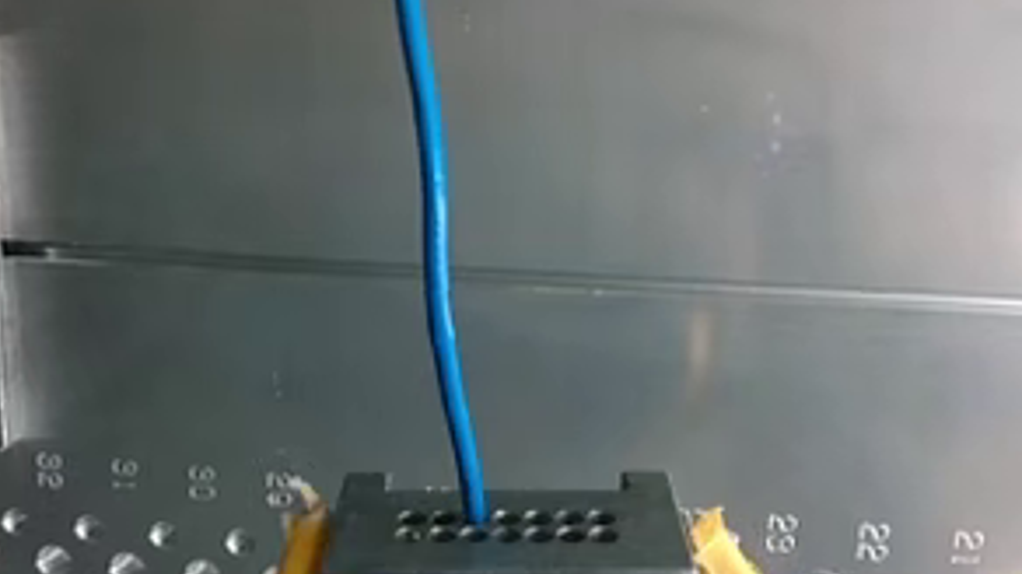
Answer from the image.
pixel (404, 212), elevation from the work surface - 0.0 inches
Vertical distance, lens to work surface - 9.2 inches
